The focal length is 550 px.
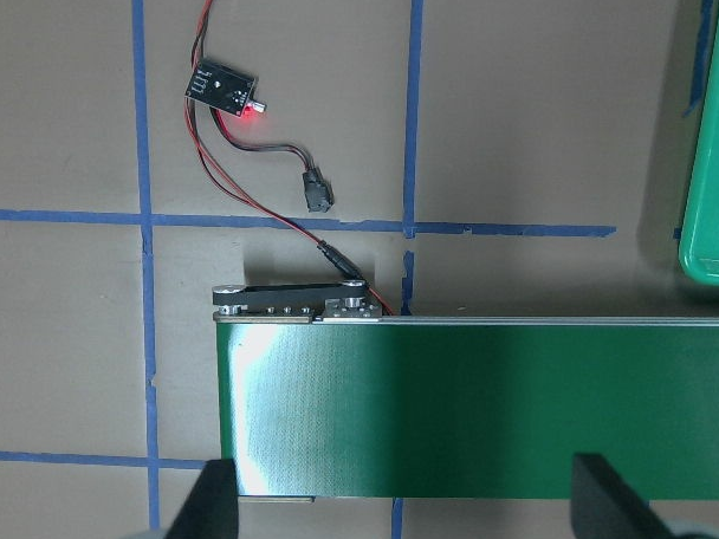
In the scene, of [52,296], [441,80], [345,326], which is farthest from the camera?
[52,296]

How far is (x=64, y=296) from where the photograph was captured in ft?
1.680

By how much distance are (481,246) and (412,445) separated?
0.605ft

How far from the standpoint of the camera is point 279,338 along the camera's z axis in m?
0.437

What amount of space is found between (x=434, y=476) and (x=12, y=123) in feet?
1.577

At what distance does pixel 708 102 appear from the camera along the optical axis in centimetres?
45.0

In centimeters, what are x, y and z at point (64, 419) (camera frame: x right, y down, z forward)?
(-28.7, 14.6, 53.2)

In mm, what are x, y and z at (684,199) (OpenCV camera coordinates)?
(288, -62, 485)

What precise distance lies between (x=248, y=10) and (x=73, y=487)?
1.592ft

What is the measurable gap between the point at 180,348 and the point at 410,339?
8.92 inches

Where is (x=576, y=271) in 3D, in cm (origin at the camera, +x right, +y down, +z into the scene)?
(19.7, 0.2, 49.7)

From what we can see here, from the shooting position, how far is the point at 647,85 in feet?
1.542

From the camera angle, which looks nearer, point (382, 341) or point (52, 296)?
point (382, 341)

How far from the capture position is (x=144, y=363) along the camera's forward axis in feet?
1.708

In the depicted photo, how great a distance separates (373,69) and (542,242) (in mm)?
215

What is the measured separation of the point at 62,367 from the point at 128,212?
166 millimetres

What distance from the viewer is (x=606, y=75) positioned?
469 mm

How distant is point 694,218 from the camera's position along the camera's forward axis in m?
0.462

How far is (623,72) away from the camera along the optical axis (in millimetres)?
469

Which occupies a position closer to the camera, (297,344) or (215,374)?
(297,344)

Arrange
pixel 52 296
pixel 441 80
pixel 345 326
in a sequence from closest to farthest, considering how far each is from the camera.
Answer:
pixel 345 326 < pixel 441 80 < pixel 52 296

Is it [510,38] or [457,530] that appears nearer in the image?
[510,38]

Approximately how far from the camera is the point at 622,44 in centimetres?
46.5
